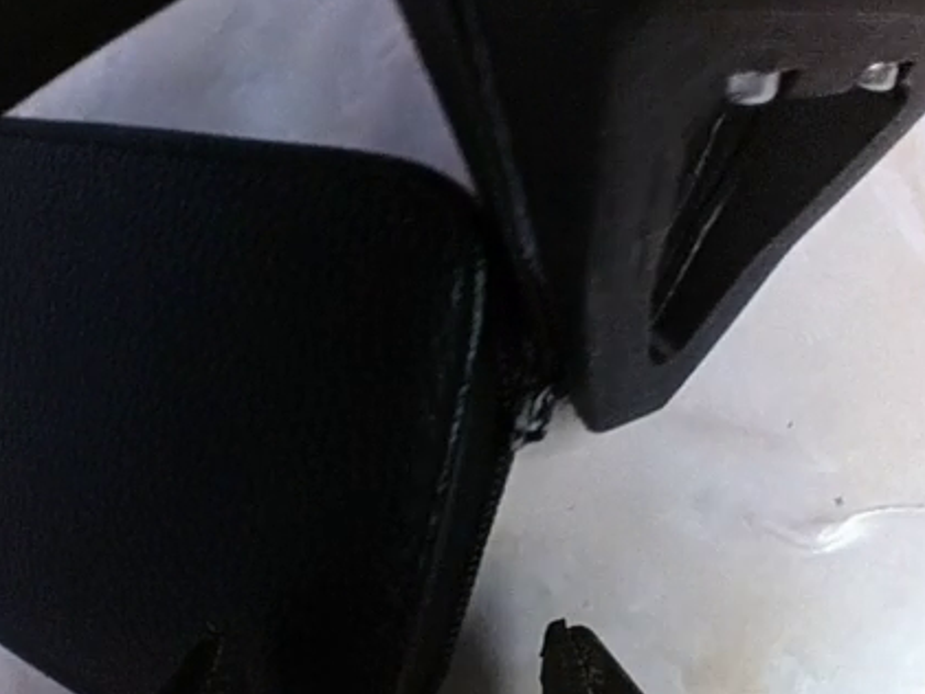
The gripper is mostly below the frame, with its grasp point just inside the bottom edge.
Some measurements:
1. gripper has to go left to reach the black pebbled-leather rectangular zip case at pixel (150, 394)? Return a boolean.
True
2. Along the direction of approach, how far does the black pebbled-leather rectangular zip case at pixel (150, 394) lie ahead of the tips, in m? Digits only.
0.034
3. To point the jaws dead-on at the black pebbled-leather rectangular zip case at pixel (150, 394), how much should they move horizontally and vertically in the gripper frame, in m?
0.037 left; 0.020 up
